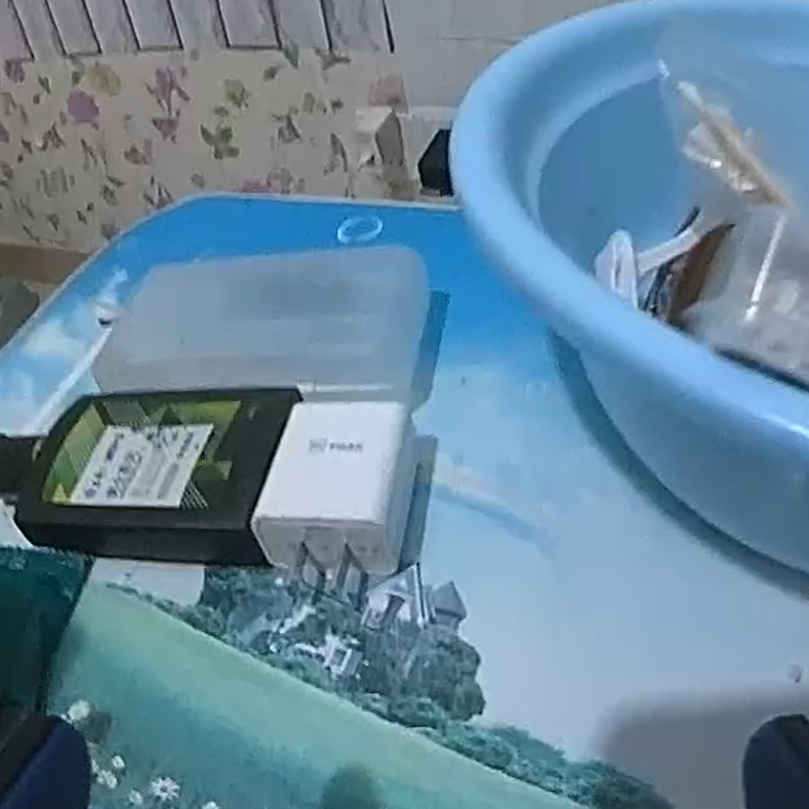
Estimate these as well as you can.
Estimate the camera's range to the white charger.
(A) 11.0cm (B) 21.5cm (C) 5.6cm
B
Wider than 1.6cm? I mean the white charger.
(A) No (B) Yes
B
